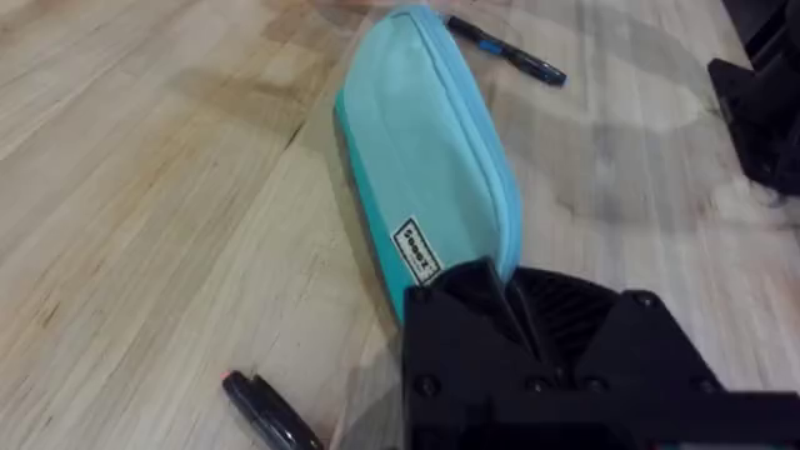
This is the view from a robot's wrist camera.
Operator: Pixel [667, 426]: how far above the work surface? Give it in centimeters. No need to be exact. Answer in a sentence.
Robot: Its height is 17 cm.
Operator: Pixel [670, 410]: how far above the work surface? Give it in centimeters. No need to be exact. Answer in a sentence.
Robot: Its height is 17 cm.
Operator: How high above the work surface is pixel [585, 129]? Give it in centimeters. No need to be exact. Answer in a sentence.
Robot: It's 0 cm up.
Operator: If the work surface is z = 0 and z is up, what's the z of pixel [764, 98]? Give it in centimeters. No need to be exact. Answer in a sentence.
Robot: It's 3 cm up.
